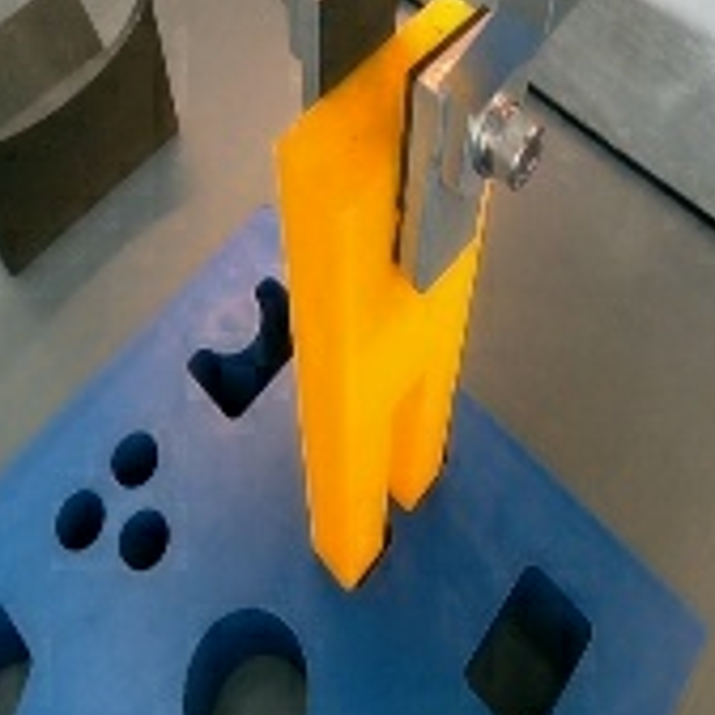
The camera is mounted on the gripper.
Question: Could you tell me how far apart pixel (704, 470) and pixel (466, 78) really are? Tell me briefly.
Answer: Close to 26.6 centimetres.

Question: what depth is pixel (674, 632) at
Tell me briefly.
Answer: 23.9 centimetres.

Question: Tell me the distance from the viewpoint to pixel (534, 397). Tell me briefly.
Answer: 33.5 centimetres, roughly.

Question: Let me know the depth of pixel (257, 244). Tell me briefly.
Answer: Looks like 30.9 centimetres.

